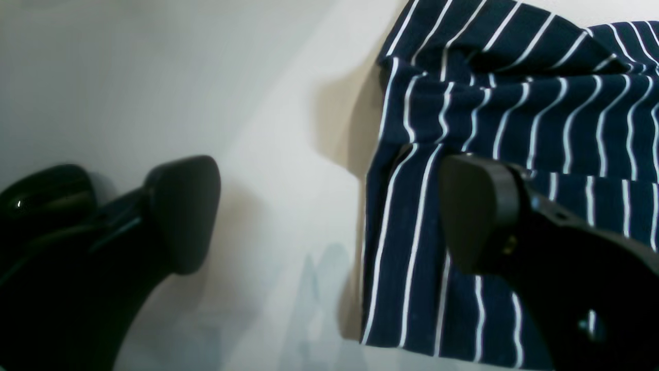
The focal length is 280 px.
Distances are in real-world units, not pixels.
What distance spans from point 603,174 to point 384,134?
162 mm

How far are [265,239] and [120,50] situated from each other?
239 millimetres

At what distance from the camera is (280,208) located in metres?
0.224

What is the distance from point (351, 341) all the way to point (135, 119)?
0.266 m

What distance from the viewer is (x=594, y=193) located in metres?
0.196

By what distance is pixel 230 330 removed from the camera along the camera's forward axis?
8.28 inches

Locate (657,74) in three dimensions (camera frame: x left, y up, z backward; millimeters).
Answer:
(-236, 83, -198)

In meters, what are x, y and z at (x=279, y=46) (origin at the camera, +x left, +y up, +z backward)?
(0.050, 0.128, -0.251)

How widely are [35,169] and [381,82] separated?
0.328 metres

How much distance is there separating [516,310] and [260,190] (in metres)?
0.204

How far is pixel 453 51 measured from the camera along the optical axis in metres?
0.212

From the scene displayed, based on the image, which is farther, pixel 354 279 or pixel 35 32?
pixel 35 32

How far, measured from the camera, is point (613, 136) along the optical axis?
0.201 meters

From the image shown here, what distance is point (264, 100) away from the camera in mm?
243

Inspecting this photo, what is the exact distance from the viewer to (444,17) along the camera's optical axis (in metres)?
0.224

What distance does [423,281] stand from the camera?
196 mm

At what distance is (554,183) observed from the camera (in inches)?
7.84

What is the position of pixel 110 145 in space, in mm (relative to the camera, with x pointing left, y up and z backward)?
(205, 40, -253)

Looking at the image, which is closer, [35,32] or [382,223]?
[382,223]

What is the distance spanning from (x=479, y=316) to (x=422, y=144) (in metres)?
0.123
